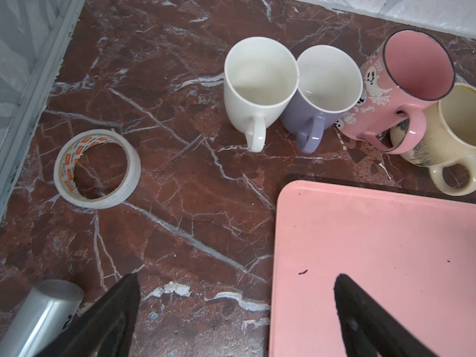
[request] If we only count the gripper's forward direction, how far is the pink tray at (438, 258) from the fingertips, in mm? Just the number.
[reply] 151
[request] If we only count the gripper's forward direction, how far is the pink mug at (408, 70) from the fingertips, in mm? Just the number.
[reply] 232
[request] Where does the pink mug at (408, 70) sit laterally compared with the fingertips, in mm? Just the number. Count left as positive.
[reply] -221
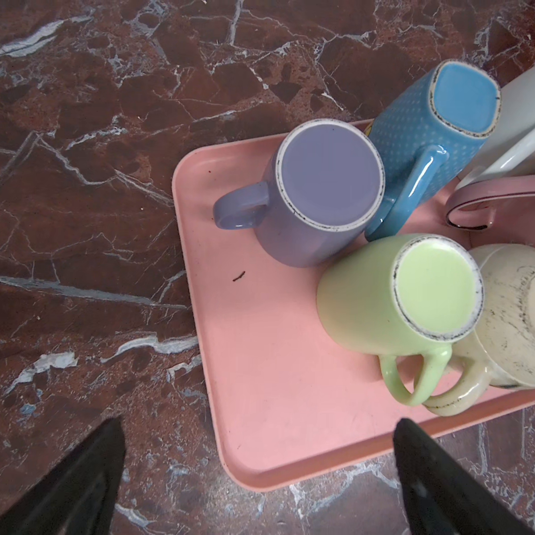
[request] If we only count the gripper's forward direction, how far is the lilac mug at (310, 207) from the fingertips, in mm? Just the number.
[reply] 124
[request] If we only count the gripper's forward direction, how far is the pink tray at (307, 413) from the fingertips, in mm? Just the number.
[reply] 111
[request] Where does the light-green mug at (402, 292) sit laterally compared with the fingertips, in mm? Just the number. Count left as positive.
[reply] -80
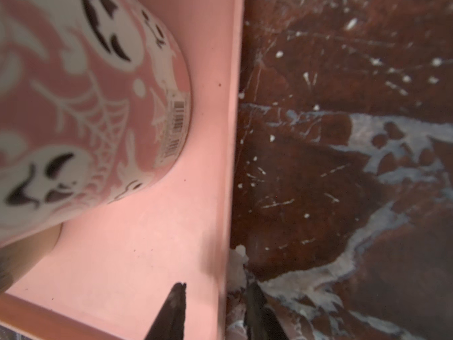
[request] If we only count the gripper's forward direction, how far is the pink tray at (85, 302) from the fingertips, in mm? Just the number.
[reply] 27
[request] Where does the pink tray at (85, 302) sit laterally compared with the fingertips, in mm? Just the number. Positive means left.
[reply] 76
